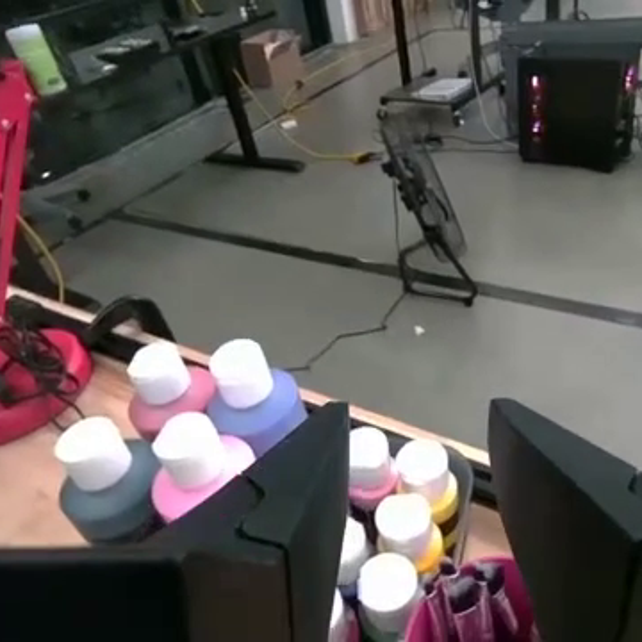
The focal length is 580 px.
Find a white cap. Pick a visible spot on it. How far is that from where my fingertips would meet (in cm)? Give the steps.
Where the fingertips would meet: pixel (430, 418), depth ≈ 10.9 cm
White cap: pixel (90, 448), depth ≈ 26.2 cm
Ahead = object depth - fingertip depth = 26.2 - 10.9 = 15.3 cm
Right of the fingertips ≈ -14.1 cm
Down from the fingertips ≈ 4.0 cm
Total distance = √(ahead² + right² + down²) = √(15.3² + (-14.1)² + 4.0²) = 21.2 cm
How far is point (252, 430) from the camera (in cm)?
29.2
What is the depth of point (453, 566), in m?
0.223
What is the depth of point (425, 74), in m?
3.615
